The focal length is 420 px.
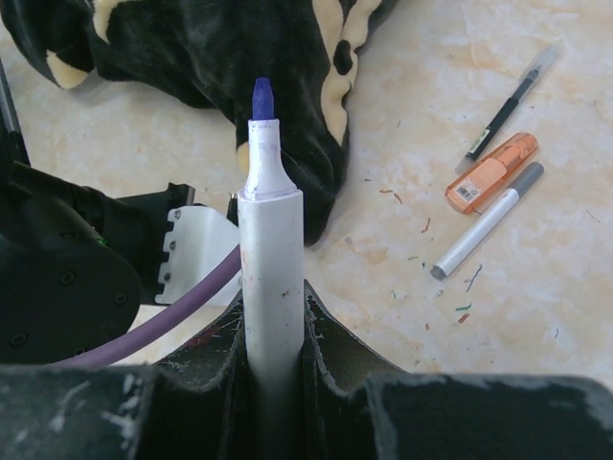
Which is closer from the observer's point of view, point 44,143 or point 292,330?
point 292,330

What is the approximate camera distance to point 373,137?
382 millimetres

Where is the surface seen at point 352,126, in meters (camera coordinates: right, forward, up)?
(0.043, 0.390, 0.097)

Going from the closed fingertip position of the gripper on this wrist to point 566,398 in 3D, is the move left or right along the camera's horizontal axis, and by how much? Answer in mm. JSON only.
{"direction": "right", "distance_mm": 31}

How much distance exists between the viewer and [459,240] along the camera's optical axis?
333mm

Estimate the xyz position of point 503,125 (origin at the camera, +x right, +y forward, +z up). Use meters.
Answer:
(0.168, 0.359, 0.090)

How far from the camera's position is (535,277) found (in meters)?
0.32

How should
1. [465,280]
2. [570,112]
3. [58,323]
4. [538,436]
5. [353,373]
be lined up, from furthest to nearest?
[570,112] → [465,280] → [58,323] → [353,373] → [538,436]

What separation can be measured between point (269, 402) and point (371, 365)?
0.088 ft

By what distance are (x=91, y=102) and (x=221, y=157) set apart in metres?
0.20

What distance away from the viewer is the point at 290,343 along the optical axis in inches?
3.47

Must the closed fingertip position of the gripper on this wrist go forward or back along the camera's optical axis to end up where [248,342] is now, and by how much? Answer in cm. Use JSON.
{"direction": "back", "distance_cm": 5.8}

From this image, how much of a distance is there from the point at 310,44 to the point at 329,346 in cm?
26.7

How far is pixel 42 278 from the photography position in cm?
13.7

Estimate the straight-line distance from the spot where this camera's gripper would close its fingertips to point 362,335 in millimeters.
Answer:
198

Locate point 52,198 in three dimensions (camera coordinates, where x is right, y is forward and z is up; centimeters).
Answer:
(-10.8, 17.1, 1.3)

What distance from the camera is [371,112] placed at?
390 millimetres

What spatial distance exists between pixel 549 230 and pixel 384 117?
16.7cm

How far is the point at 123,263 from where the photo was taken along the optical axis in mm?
161

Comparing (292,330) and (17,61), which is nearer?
(292,330)

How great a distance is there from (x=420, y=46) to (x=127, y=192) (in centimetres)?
32.6

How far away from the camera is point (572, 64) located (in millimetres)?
363

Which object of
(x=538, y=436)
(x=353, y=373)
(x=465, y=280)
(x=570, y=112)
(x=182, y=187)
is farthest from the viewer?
(x=570, y=112)

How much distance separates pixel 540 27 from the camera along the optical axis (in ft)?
1.25

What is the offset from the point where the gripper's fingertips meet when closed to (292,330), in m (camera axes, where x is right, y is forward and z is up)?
(0.007, -0.061, 0.000)

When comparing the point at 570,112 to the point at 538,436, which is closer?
the point at 538,436

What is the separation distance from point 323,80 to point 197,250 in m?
0.19
